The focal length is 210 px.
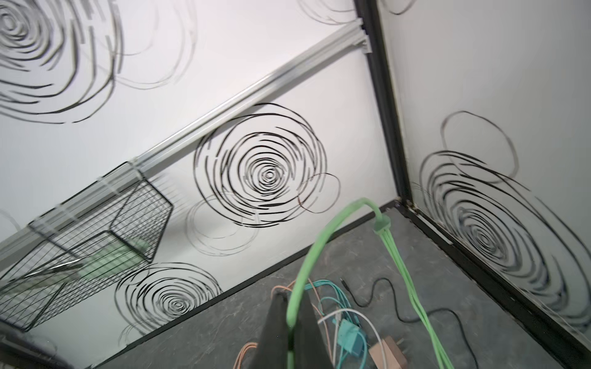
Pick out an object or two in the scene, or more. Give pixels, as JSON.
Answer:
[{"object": "green cable", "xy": [319, 243]}]

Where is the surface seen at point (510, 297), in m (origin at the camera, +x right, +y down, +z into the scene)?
(0.399, 0.193, 0.370)

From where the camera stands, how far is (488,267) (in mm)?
411

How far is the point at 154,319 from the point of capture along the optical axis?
670mm

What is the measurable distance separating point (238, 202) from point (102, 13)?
0.407 meters

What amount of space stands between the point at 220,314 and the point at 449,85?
0.700 meters

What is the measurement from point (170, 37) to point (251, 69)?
0.471ft

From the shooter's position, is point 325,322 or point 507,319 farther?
point 325,322

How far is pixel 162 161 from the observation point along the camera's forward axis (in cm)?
46.4

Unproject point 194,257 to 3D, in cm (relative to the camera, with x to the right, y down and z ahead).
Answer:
(-27.3, 20.3, 60.0)

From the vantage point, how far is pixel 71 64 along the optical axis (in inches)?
13.97

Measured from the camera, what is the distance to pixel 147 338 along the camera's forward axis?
0.654 meters

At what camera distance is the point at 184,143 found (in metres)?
0.416

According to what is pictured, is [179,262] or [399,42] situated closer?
[399,42]

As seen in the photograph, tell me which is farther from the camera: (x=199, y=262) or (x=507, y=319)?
(x=199, y=262)

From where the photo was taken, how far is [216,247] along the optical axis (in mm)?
596

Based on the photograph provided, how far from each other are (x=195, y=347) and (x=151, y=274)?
0.230 meters

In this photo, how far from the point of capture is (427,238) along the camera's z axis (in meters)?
0.464
